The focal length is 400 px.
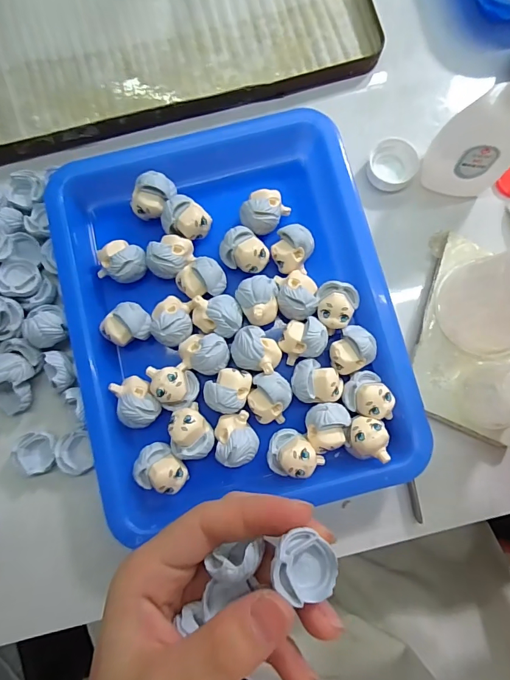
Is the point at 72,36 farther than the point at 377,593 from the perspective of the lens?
No

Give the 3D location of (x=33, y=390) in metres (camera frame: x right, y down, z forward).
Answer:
(-0.130, 0.030, 0.233)

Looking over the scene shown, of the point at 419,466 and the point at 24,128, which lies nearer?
the point at 419,466

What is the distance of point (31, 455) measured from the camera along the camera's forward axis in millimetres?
225

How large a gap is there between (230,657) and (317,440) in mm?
106

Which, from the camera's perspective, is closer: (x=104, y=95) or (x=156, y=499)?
(x=156, y=499)

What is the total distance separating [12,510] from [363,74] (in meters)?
0.35

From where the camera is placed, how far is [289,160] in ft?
0.84

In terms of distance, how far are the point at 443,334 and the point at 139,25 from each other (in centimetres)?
28.1

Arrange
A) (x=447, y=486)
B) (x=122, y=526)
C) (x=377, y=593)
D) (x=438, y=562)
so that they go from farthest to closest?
(x=438, y=562)
(x=377, y=593)
(x=447, y=486)
(x=122, y=526)

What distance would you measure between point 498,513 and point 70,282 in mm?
276

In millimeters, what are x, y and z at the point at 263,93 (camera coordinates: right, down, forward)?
(6, -162, 260)

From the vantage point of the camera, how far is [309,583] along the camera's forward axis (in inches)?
5.68

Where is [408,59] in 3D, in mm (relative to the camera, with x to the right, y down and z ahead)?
(103, -188, 266)

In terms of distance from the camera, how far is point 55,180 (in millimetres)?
231

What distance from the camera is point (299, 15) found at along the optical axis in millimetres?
264

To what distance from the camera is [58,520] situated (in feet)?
0.75

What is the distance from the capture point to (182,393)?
21.2 cm

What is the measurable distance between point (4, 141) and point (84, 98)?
0.190 feet

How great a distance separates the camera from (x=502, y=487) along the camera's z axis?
0.756ft

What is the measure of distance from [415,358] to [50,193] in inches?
9.18

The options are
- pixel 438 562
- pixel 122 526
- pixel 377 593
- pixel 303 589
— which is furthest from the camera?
pixel 438 562

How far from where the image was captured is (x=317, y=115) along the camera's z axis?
234 mm
